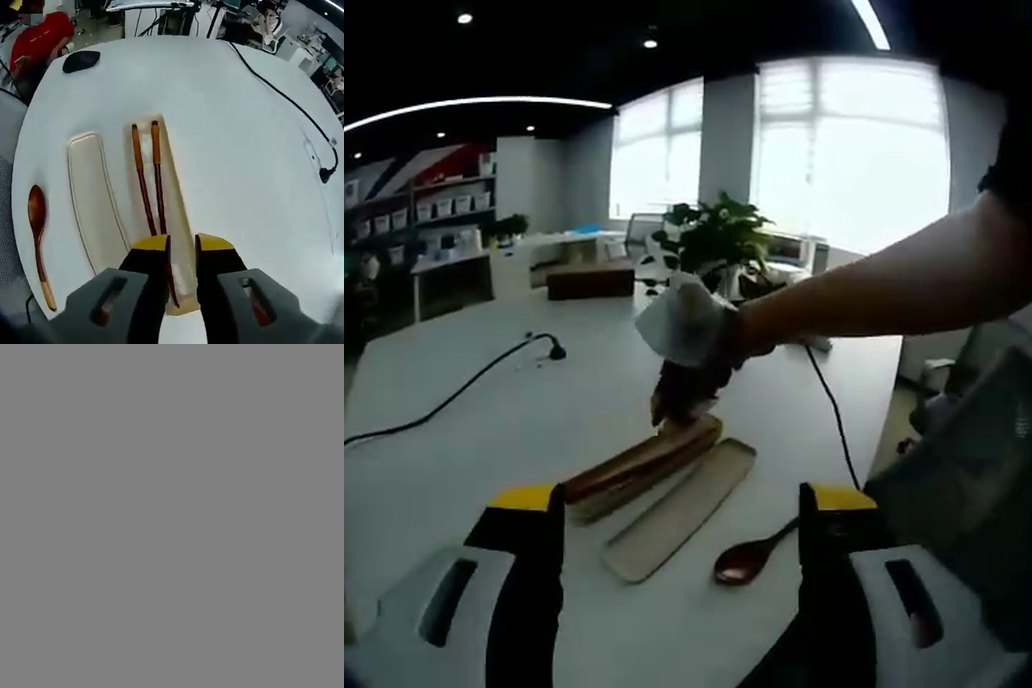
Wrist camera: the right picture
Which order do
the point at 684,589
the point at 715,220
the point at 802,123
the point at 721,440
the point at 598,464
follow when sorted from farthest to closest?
the point at 802,123 → the point at 715,220 → the point at 721,440 → the point at 598,464 → the point at 684,589

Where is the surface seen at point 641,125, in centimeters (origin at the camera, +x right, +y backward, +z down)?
(-66.6, -340.8, -306.0)

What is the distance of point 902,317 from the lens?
0.190 meters

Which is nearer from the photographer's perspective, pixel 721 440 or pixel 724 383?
pixel 724 383

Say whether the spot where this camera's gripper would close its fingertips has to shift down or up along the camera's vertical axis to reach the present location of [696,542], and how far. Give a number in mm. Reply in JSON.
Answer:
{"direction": "down", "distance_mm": 153}

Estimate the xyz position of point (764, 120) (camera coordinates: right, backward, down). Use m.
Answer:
(0.725, -2.260, -2.160)

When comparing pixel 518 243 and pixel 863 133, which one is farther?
pixel 518 243

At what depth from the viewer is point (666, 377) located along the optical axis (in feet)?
1.160

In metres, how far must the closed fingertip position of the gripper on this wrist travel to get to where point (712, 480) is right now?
0.252

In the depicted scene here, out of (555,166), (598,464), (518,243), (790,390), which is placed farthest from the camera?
(555,166)

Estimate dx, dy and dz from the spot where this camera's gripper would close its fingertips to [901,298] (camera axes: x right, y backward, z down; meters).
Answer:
(0.159, -0.060, -0.086)

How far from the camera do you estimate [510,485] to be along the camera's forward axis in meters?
0.302

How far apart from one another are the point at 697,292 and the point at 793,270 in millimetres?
1109

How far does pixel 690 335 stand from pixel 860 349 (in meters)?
0.659

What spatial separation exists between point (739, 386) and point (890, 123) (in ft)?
8.408

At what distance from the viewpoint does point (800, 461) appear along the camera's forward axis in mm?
375

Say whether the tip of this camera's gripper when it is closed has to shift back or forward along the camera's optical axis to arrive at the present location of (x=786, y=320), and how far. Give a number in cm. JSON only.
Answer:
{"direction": "forward", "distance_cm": 14.1}

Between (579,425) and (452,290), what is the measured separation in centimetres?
465.8

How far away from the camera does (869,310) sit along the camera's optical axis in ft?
0.678

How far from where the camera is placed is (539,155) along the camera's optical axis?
15.073 ft

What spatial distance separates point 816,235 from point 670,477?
253.8cm

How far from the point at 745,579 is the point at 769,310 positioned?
25.9cm

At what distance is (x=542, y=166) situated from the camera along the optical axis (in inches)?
186.40

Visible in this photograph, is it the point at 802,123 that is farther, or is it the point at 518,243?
the point at 518,243

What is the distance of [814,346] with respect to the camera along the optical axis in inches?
28.07

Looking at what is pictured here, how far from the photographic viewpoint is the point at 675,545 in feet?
0.854

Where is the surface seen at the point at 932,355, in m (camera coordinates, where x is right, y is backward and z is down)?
(1.877, -1.770, 0.079)
